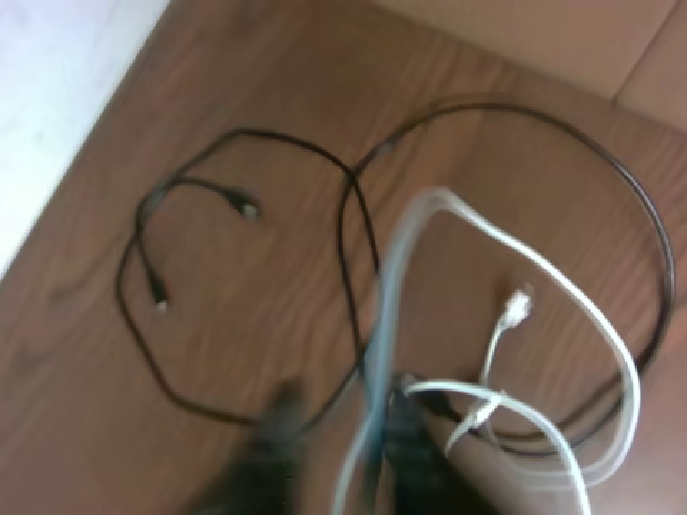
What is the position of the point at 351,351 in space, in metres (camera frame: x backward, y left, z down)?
(-0.370, -0.006, 0.074)

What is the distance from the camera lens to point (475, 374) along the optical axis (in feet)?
1.130

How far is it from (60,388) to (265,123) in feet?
1.042

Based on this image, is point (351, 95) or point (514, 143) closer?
point (514, 143)

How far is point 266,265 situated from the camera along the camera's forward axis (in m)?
0.399

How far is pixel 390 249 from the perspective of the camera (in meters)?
0.374

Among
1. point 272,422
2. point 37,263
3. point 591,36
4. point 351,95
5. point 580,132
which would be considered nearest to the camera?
point 591,36

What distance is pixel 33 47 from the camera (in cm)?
38.3

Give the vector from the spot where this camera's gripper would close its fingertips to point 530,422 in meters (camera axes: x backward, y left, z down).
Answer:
(-0.236, -0.135, 0.082)

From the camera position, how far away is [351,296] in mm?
377

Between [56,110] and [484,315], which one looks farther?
[56,110]

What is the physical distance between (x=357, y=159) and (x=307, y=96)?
78 millimetres

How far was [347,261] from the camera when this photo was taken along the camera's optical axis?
38.2 centimetres

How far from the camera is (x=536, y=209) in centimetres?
35.1

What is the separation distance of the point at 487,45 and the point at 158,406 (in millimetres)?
415

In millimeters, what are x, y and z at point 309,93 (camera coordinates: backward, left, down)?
(-413, 30, -146)

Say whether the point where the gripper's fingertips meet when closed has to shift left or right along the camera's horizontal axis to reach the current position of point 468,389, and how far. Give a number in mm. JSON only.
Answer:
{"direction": "right", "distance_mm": 95}

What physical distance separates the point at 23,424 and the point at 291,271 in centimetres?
30.9

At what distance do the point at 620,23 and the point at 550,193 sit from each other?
4.57 inches

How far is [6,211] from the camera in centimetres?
43.6

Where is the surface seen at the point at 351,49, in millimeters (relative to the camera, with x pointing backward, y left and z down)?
(-409, -7, -184)

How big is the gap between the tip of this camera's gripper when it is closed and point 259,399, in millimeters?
307

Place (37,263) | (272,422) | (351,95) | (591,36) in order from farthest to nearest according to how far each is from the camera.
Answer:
(37,263), (351,95), (272,422), (591,36)

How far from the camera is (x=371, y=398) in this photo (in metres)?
0.361

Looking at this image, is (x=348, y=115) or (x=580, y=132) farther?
(x=348, y=115)

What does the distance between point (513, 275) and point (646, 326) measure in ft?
0.303

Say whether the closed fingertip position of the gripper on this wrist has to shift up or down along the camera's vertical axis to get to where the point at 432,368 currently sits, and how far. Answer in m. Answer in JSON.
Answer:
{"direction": "down", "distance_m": 0.049}
